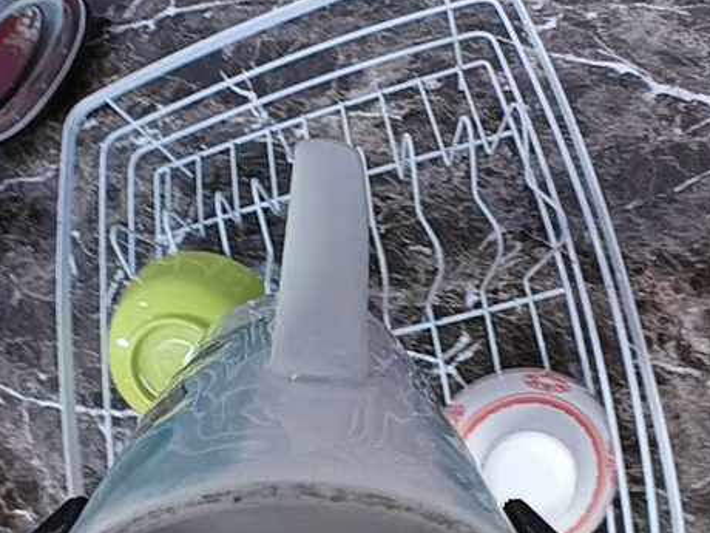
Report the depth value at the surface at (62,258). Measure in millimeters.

Roughly 298 millimeters

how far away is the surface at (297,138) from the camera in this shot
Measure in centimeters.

Roughly 40.4 centimeters

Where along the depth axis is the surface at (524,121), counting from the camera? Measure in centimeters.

Roughly 35.4 centimeters

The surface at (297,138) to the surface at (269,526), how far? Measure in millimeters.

Roughly 370 millimeters

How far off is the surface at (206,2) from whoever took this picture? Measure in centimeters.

Roughly 48.2 centimeters

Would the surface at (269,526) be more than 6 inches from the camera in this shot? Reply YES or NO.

NO

